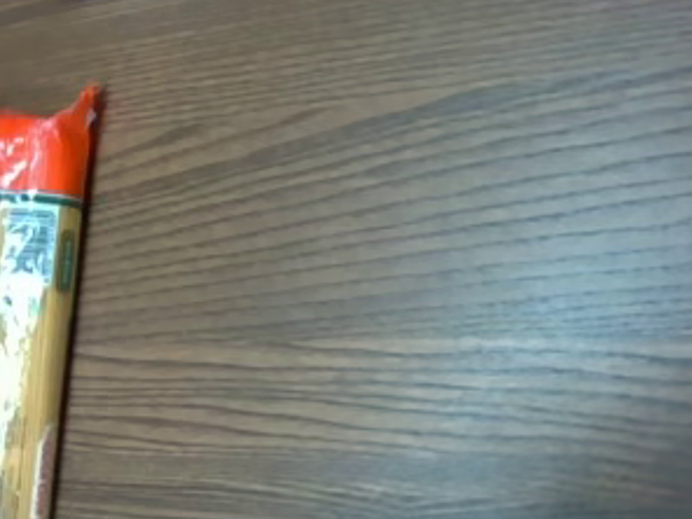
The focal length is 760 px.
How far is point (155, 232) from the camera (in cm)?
41.7
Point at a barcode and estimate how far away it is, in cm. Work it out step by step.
Pixel: (29, 258)
Opposite edges: (27, 275), (32, 210)
Apparent span = sqrt((32 - 27)**2 + (275 - 210)**2) = 65 px
Physical span ~ 3.5 cm
Depth = focal length * physical span / apparent span = 760 * 3.5 / 65 = 40.9 cm
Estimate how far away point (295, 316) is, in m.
0.383
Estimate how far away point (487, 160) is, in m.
0.361
